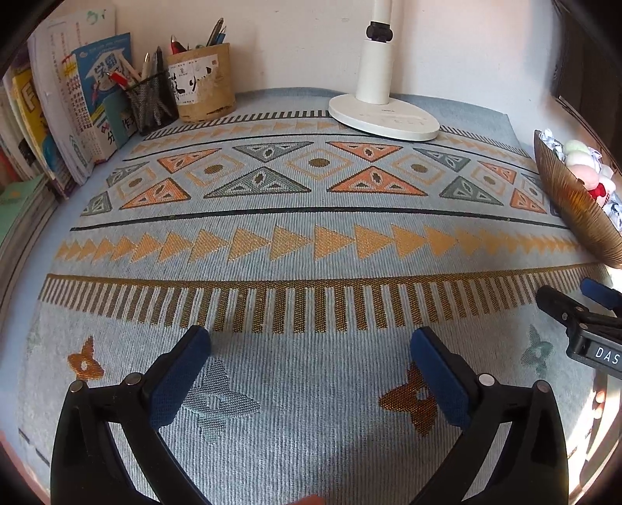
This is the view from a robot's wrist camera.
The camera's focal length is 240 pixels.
Which one is more in the foreground, the tan pen holder at x=202, y=87 or point x=467, y=304? -> point x=467, y=304
Give the range difference of point x=443, y=111 relative to point x=277, y=401. -> ~9.0 inches
Distance from point x=357, y=336 to the tan pen holder at x=202, y=87? -> ~13.7 inches
Roughly how far is point x=257, y=373 from point x=277, y=401 in the actual scene? -> ~0.7 inches
Would you say point x=421, y=218 is behind point x=357, y=336, depth-wise, from the camera's view? -> yes
Give me the range from the camera to point x=508, y=317. -> ~4.5 inches
how far away is point x=257, y=373 from the camera in this shot -> ~4.0 inches
So how far is point x=443, y=111 from point x=421, y=218? -> ~12.9 inches
